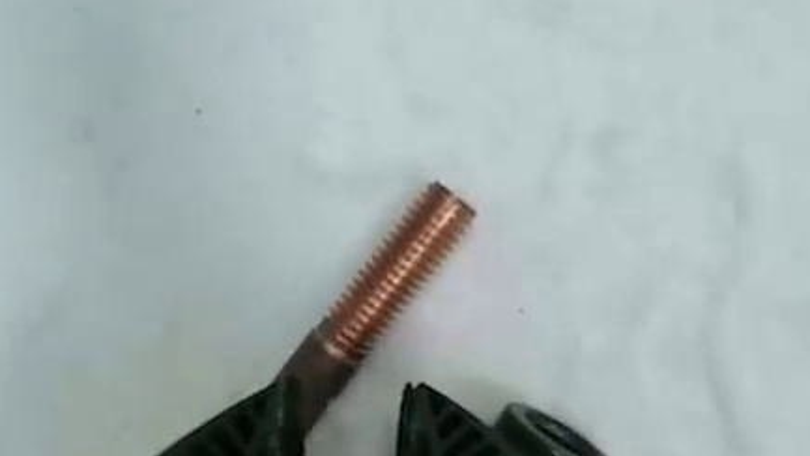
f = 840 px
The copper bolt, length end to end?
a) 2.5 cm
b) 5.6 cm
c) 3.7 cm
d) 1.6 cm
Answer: c
